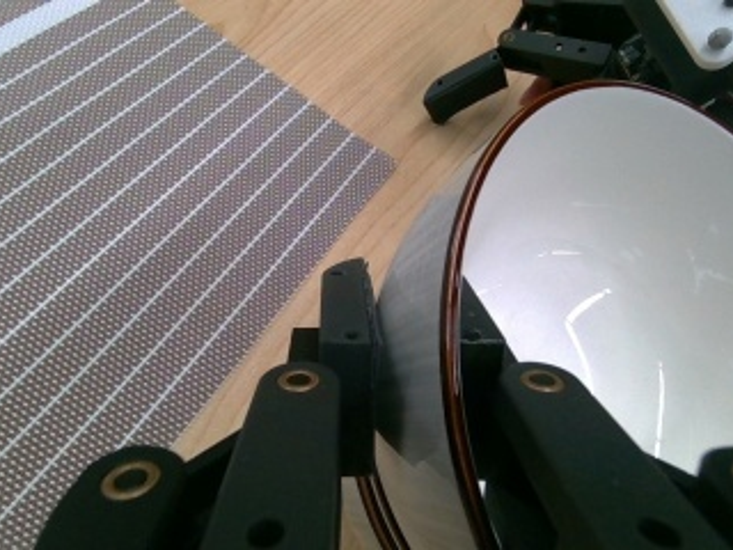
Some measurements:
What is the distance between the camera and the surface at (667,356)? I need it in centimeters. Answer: 17.1
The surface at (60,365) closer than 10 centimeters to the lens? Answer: no
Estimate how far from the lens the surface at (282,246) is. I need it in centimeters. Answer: 20.2
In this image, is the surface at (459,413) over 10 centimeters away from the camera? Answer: no
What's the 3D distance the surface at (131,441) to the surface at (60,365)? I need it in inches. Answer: 1.3
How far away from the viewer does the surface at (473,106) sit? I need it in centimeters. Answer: 27.4
